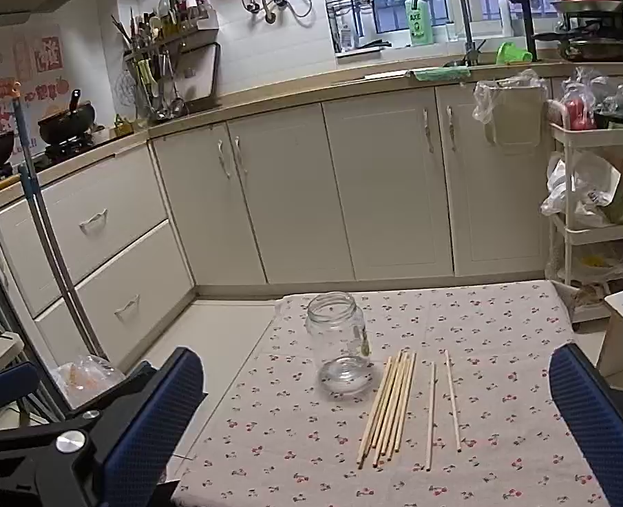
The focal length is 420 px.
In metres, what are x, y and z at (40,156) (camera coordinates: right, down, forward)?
(-1.184, -0.391, 1.517)

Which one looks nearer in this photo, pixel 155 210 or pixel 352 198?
pixel 352 198

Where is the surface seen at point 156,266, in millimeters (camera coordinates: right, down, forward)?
(-633, 56, 1650)

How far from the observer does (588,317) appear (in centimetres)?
111.0

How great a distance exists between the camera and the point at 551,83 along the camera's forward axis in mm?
1051

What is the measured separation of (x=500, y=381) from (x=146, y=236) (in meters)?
1.433

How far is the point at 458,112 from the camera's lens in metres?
1.197

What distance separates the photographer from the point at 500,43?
1.448 m

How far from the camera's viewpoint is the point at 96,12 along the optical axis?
1798 millimetres

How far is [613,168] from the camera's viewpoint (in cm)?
85.8

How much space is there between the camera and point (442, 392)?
53.5 centimetres

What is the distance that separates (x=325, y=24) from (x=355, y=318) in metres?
1.597

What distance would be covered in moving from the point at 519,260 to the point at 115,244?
1441 millimetres

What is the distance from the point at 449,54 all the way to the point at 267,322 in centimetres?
134.2

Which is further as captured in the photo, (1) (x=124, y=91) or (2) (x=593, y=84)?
(1) (x=124, y=91)

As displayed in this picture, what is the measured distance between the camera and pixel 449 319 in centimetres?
68.0

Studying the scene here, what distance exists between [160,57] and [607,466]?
2.177m

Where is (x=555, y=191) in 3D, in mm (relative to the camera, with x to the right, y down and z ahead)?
(675, -172, 1035)

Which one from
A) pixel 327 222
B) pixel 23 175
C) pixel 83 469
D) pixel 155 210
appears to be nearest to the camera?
pixel 83 469

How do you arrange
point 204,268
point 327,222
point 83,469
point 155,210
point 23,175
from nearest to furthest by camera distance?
point 83,469, point 23,175, point 327,222, point 155,210, point 204,268

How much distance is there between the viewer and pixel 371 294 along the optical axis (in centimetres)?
81.1

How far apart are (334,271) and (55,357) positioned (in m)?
1.065
